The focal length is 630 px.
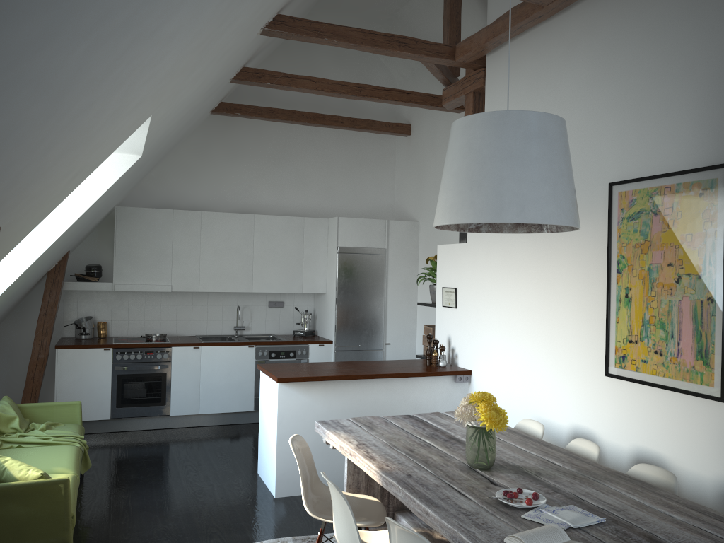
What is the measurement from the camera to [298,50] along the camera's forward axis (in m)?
7.90

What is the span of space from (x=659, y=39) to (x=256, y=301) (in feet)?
17.7

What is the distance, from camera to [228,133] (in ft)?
24.9

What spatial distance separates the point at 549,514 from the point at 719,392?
50.6 inches

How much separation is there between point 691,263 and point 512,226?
937 mm

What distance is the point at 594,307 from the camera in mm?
3968

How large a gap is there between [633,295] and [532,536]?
1933 mm

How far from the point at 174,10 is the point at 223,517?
345 cm

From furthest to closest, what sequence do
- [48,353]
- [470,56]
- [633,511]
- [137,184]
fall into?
1. [137,184]
2. [48,353]
3. [470,56]
4. [633,511]

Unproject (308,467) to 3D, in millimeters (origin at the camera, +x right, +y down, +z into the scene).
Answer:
(-303, 1114, 3561)

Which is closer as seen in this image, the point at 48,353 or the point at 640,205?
the point at 640,205

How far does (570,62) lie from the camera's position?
423cm

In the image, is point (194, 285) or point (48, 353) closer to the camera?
point (48, 353)

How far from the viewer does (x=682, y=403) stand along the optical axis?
3338 mm

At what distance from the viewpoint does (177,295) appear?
7.38m

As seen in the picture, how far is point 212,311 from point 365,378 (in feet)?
10.5

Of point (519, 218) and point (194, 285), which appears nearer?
point (519, 218)

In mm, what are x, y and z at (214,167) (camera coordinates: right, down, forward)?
(-1771, -1244, 7531)

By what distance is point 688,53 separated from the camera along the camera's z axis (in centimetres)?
336

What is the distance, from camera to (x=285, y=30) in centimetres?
466

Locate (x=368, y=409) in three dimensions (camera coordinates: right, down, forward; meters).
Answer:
(0.05, 1.10, 5.01)

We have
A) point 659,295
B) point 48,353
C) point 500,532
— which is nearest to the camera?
point 500,532

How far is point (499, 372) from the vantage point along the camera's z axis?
492 centimetres
